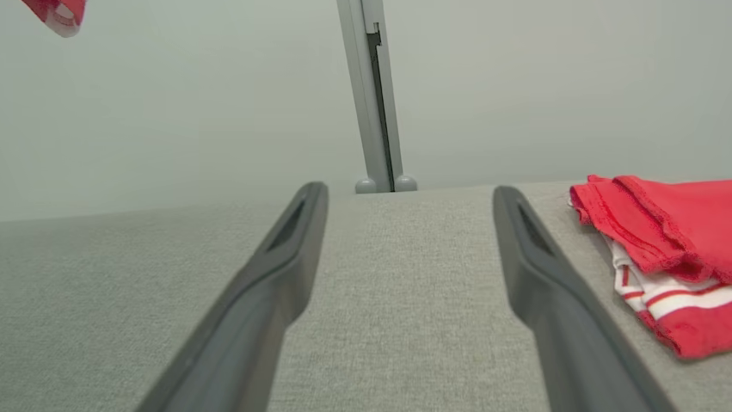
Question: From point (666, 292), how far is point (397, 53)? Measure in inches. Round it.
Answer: 20 inches

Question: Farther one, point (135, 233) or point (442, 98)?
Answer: Point (442, 98)

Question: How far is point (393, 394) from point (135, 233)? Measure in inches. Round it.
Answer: 13 inches

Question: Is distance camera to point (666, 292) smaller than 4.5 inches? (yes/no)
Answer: No

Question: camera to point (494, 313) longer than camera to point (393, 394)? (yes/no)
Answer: Yes

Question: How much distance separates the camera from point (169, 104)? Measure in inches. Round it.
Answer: 29 inches

